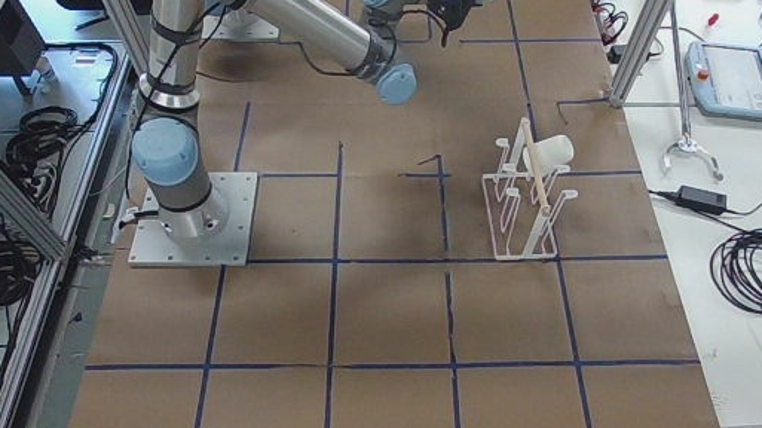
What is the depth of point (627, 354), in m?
1.066
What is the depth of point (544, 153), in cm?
113.6
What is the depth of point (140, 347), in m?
1.084
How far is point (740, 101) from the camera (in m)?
1.468
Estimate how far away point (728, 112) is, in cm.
146.0
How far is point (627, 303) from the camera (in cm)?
111.9
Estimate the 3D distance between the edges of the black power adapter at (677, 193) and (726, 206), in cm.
11.8
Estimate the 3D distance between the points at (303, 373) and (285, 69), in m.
0.884
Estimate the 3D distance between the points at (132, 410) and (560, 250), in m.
0.917
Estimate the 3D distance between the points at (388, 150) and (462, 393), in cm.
63.1
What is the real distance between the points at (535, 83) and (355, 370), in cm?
91.9
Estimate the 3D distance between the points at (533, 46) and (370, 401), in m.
1.101
